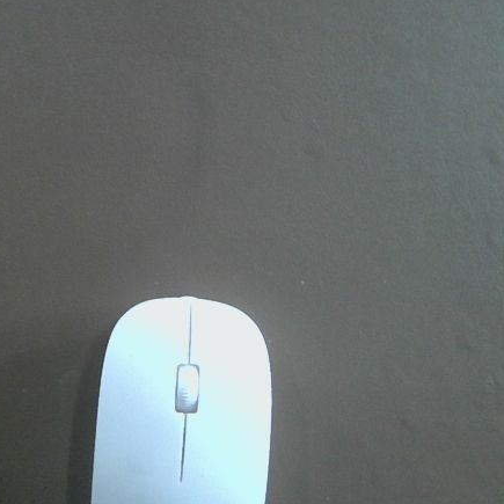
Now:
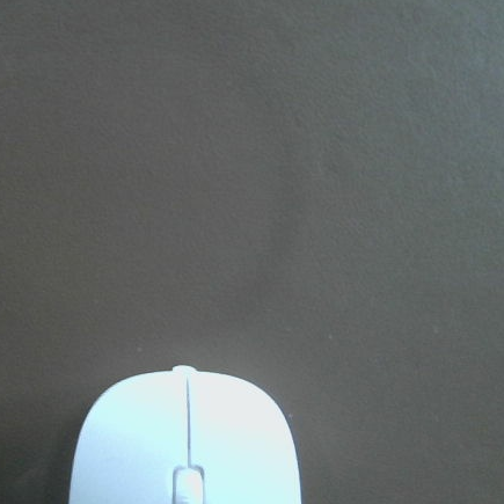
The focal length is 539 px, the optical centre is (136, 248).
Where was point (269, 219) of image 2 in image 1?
[258, 189]
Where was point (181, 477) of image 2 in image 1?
[182, 371]
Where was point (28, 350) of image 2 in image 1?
[72, 279]
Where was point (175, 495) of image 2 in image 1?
[178, 384]
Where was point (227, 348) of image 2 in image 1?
[222, 285]
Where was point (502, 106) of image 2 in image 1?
[441, 110]
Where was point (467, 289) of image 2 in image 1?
[410, 250]
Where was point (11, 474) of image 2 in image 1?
[54, 373]
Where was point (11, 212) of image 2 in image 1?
[66, 174]
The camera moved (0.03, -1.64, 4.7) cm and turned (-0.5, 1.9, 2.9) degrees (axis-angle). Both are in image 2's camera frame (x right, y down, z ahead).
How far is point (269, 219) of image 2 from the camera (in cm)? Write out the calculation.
Same point in image 1: (258, 189)
Lens distortion: small
With the camera's turn undone = (258, 189) rotated by (0.5, -1.9, -2.9) degrees = (236, 179)
Parallax in y = 179 - 219 = -40 px
Pixels from centre = 179 - 248 = -69 px
Depth = (focal length × move down - pixels from centre × move ahead) / parallax = (539 × (-1.64) - (-69) × 4.7) / (-40) = (-883.96 - (-324.3)) / (-40) = -559.66 / (-40) = 14.0 cm
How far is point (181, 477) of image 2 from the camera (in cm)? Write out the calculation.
Same point in image 1: (182, 371)
Lens distortion: small
With the camera's turn undone = (182, 371) rotated by (0.5, -1.9, -2.9) degrees = (170, 364)
Parallax in y = 364 - 477 = -113 px
Pixels from centre = 364 - 248 = 116 px
Depth = (focal length × move down - pixels from centre × move ahead) / parallax = (539 × (-1.64) - 116 × 4.7) / (-113) = (-883.96 - 545.2) / (-113) = -1429.16 / (-113) = 12.6 cm
